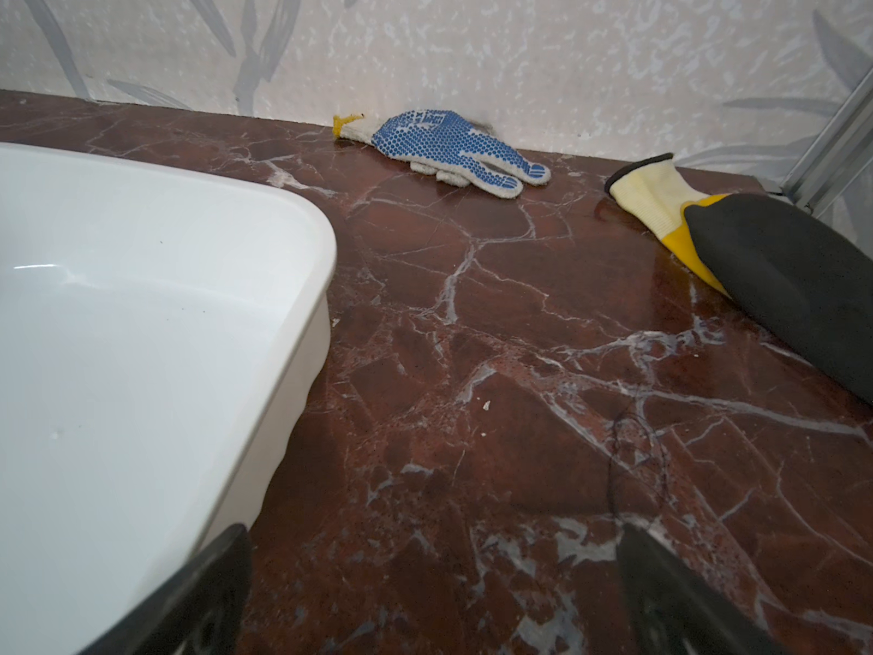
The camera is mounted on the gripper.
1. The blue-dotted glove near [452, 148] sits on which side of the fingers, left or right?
right
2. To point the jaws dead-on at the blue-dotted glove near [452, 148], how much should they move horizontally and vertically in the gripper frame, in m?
right by 0.016 m, up by 0.076 m
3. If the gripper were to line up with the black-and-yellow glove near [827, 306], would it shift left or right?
right
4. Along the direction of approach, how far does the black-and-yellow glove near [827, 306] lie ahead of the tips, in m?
0.136 m
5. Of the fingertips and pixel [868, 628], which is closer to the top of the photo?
the fingertips
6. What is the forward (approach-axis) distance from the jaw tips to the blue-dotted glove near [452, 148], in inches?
12.1 in
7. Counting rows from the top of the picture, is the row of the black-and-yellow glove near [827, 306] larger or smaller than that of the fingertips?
smaller
